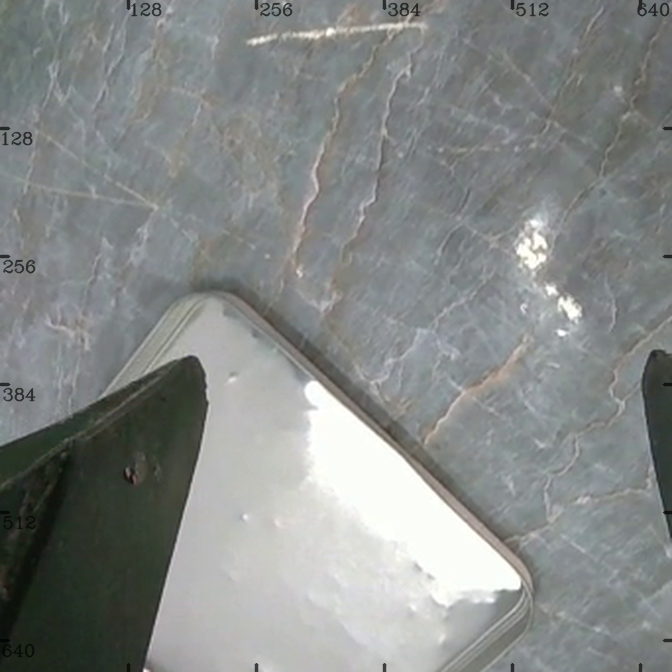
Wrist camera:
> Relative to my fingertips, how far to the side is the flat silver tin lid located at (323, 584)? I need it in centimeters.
left: 4.3 cm
